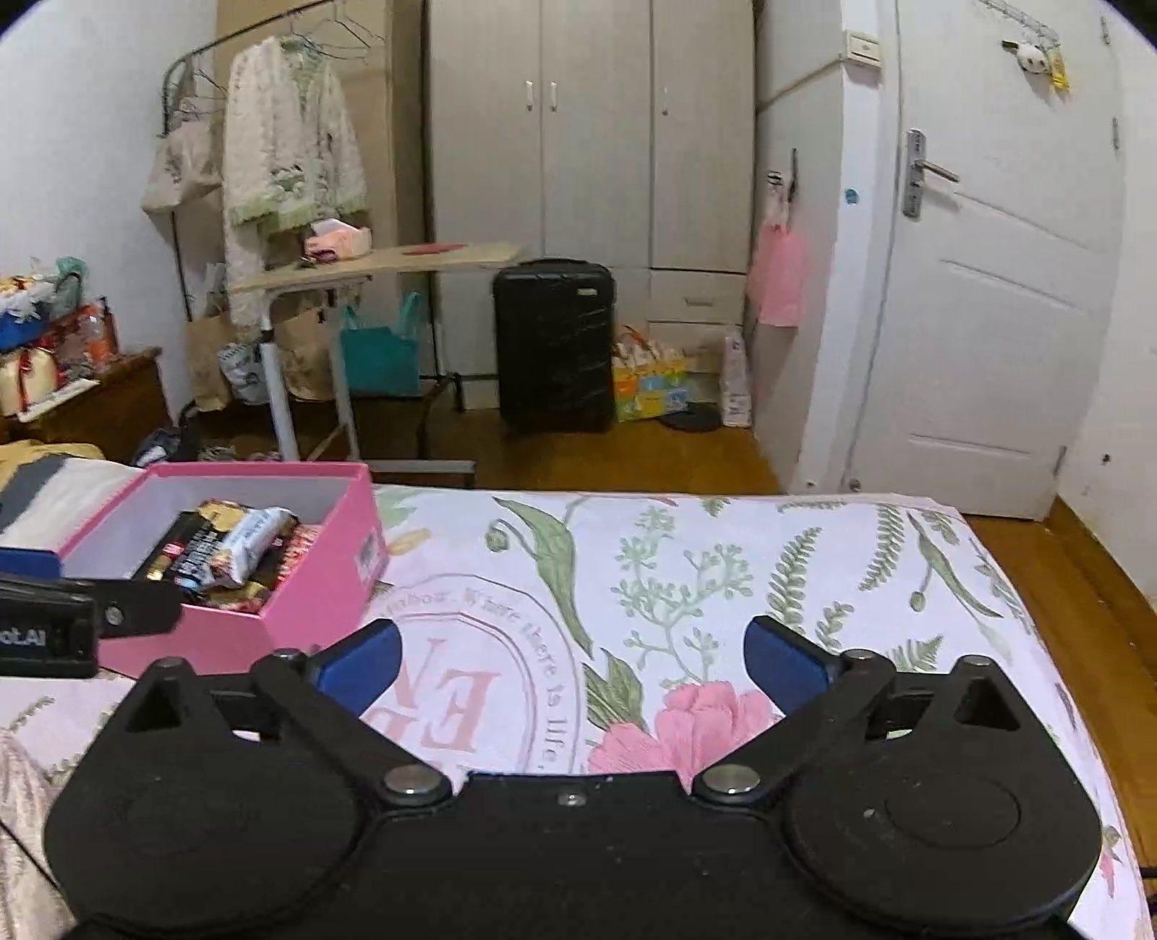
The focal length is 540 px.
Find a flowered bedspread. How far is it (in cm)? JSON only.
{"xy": [572, 631], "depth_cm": 42.9}
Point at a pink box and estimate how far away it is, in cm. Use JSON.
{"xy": [319, 605], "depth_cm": 36.9}
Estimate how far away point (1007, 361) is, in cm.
107.4
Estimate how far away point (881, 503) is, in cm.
58.5
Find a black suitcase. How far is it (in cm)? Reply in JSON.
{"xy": [552, 305], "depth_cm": 150.5}
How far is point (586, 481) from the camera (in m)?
1.512
